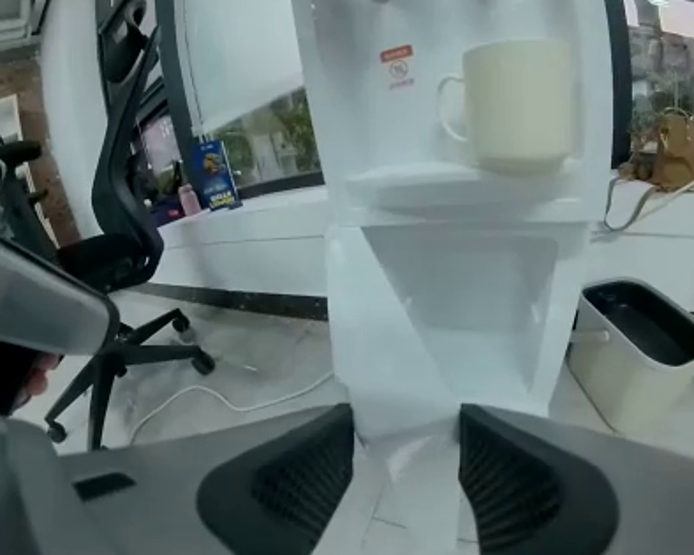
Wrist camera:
From the viewpoint of this photo, the spot at (228, 87) is 104.1 centimetres away.
The spot at (305, 377) and the spot at (182, 407) are 39.0 centimetres apart.
In camera coordinates, the spot at (629, 332) has a depth of 33.0 centimetres.
The spot at (305, 377) is at a depth of 67.1 centimetres.
The spot at (302, 302) sits 89.1 centimetres from the camera.
